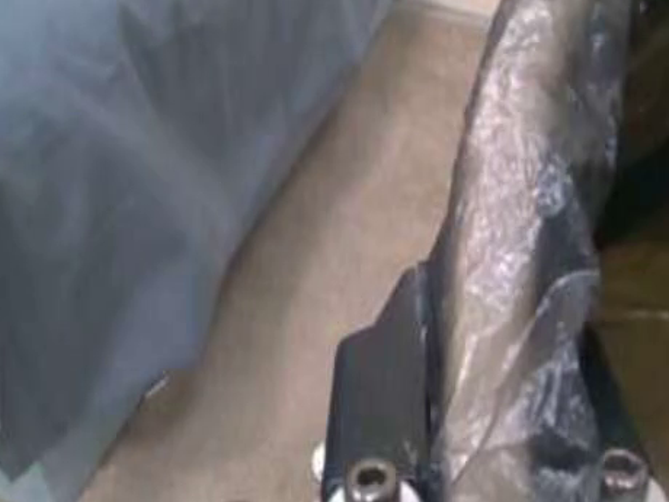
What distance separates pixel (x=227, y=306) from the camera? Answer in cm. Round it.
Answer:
72 cm
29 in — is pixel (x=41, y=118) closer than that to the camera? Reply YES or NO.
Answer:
YES
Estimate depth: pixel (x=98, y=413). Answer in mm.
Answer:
487 mm
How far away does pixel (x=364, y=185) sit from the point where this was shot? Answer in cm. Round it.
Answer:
85 cm
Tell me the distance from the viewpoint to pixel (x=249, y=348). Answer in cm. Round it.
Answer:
69 cm
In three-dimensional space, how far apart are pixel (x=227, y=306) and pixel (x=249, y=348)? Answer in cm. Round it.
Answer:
5 cm
